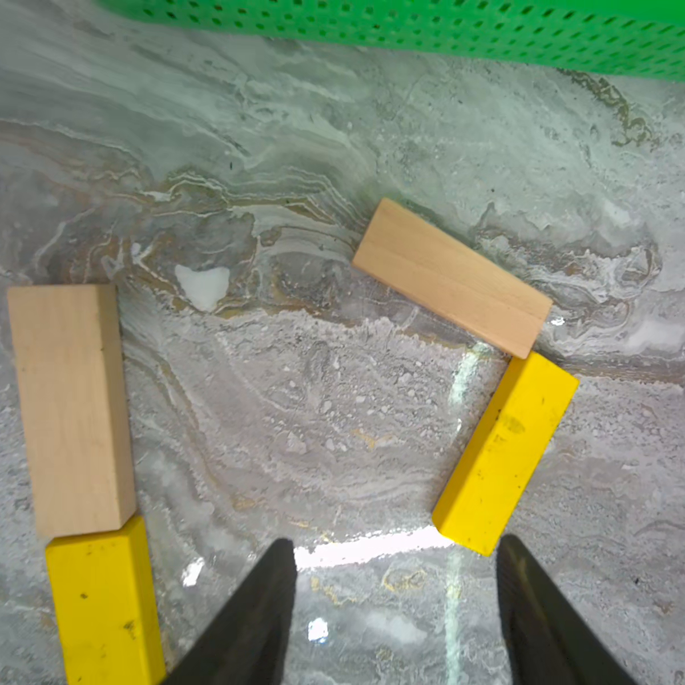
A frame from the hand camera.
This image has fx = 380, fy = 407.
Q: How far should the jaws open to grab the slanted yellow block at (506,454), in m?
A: Maybe 0.033 meters.
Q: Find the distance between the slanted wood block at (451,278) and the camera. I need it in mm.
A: Its depth is about 166 millimeters.
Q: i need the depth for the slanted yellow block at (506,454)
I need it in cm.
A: I'd say 17.9 centimeters.
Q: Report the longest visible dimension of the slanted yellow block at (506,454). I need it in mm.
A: I'd say 90 millimeters.
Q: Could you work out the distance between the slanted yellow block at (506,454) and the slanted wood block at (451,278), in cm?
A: Estimated: 8.1 centimeters.
